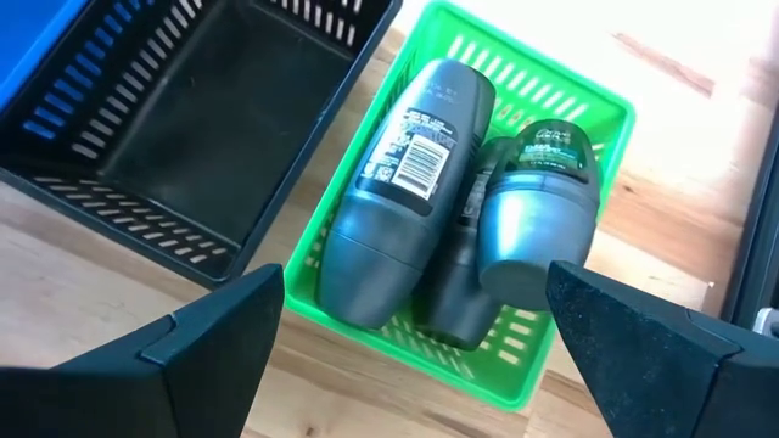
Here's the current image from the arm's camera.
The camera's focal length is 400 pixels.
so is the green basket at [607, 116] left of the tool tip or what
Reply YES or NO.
NO

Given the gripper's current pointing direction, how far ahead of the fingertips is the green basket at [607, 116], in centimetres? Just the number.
11

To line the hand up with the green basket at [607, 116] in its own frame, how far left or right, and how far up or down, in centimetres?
10 right and 4 up

